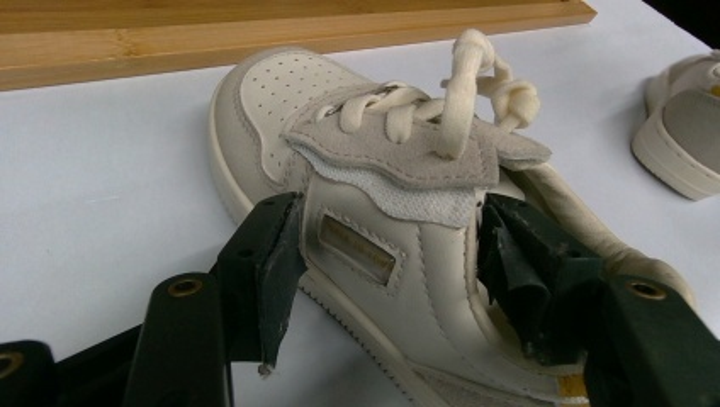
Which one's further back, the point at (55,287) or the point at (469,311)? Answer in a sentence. It would be the point at (55,287).
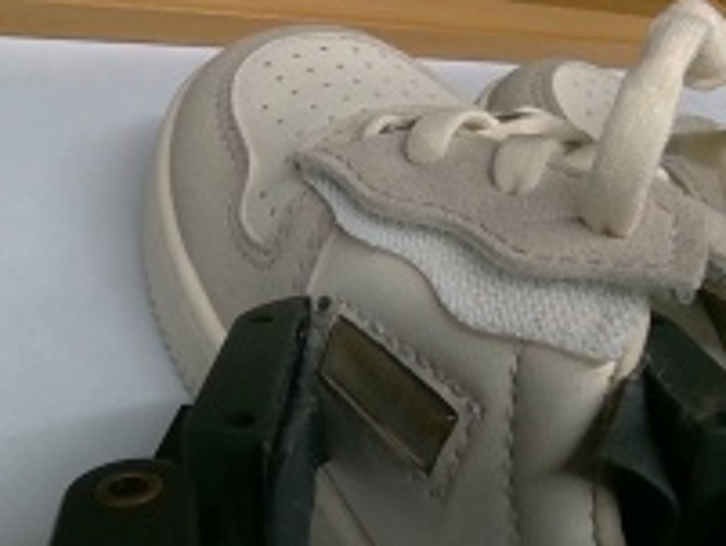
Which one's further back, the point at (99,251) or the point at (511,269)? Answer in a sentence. It would be the point at (99,251).
